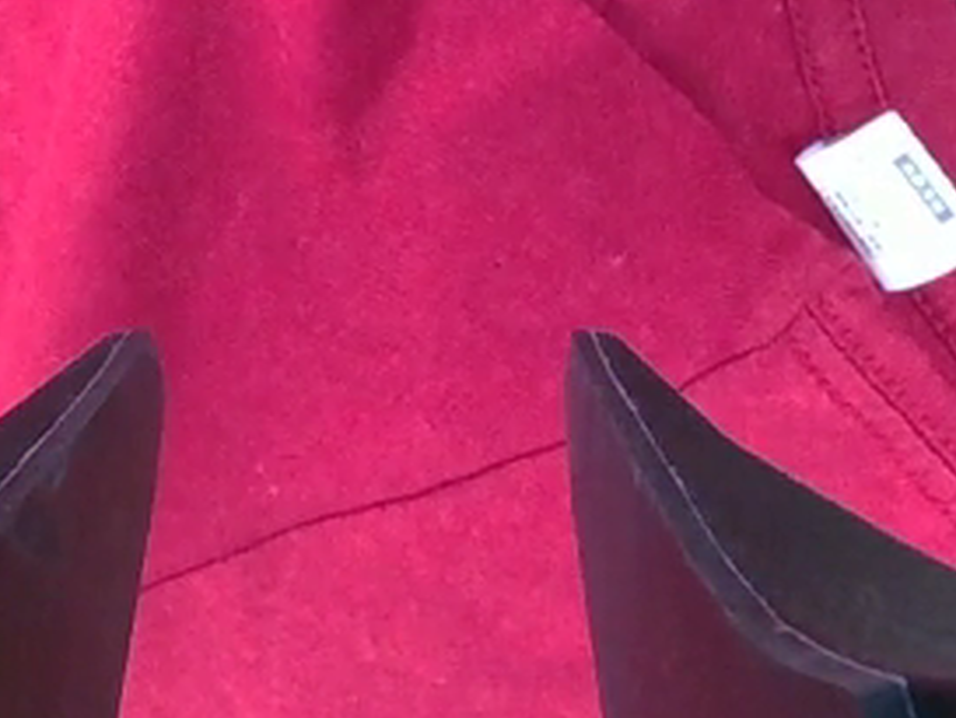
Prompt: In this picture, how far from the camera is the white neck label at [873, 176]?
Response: 205 millimeters

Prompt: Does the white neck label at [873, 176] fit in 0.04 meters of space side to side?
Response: yes

